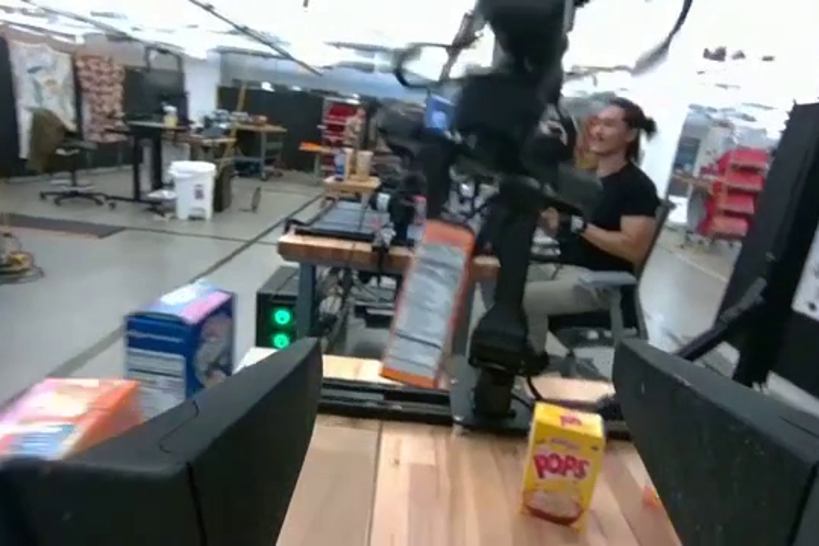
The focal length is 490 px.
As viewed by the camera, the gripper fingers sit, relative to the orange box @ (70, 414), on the right.
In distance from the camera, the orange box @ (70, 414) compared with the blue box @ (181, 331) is closer.
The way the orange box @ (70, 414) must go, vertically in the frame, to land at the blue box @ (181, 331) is up.
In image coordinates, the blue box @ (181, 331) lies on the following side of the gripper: left.
